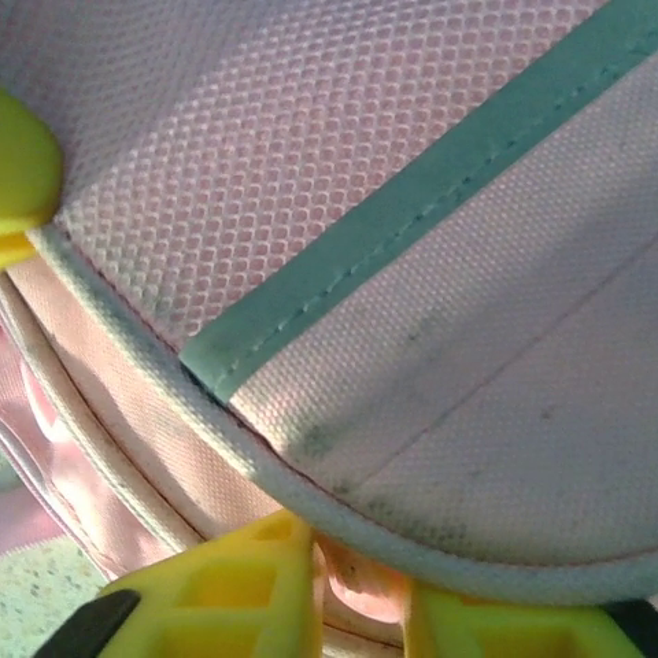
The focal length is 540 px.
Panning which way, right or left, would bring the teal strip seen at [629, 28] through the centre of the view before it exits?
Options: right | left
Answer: right
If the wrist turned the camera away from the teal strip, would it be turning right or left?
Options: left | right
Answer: left
